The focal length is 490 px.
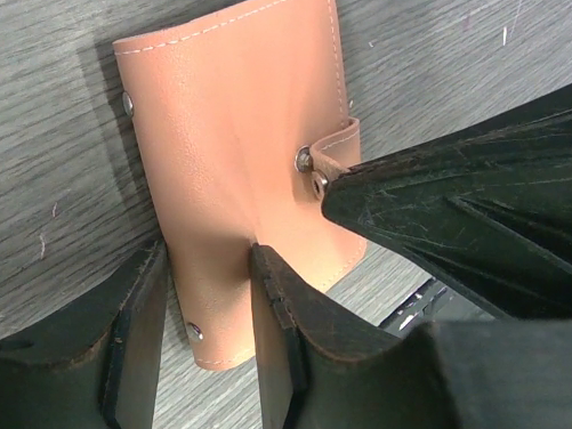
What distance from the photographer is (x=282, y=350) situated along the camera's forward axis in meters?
0.08

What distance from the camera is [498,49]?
25.3cm

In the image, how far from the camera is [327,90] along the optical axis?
0.15 m

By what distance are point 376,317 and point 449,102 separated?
0.10m

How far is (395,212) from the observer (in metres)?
0.14

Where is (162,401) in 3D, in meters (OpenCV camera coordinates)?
(-0.042, 0.063, 0.165)

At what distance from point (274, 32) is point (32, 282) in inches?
3.71

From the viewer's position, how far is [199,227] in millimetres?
137

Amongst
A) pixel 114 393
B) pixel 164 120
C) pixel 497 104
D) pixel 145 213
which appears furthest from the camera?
pixel 497 104

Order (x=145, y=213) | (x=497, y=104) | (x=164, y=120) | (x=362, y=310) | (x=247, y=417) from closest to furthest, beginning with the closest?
(x=164, y=120) → (x=145, y=213) → (x=247, y=417) → (x=362, y=310) → (x=497, y=104)

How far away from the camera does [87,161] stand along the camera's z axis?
0.416ft

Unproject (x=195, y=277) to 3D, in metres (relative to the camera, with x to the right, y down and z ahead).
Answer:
(-0.027, 0.019, 0.144)

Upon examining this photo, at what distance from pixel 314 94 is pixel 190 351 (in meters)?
0.10

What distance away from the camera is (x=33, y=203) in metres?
0.12

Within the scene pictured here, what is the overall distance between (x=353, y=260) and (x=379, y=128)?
5.6 cm

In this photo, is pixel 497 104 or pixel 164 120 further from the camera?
pixel 497 104

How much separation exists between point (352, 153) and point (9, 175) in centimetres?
10.7

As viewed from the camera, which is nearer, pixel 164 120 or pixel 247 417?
pixel 164 120

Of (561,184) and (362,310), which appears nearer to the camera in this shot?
(561,184)

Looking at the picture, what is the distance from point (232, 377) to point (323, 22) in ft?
0.42

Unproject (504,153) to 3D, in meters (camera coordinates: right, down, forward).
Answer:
(0.050, -0.014, 0.123)

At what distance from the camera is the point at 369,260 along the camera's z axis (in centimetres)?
22.3

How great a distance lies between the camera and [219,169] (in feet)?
0.44
